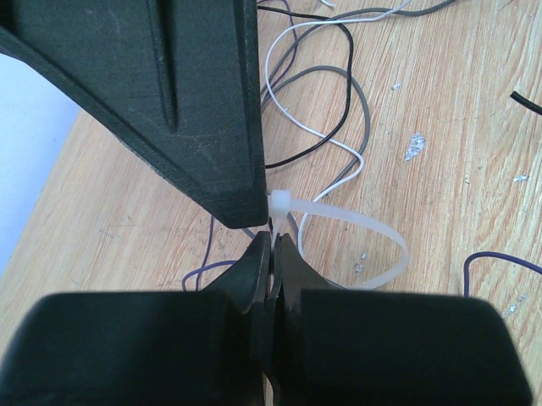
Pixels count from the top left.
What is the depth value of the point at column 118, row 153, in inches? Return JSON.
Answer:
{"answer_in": 15.7}
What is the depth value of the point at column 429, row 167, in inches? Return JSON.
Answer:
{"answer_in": 7.0}
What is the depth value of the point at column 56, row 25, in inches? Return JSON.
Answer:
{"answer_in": 3.0}
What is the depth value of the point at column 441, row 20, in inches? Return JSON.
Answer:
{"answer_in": 8.1}
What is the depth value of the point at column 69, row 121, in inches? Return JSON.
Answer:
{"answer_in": 22.3}
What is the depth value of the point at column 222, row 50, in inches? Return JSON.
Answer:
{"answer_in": 3.3}
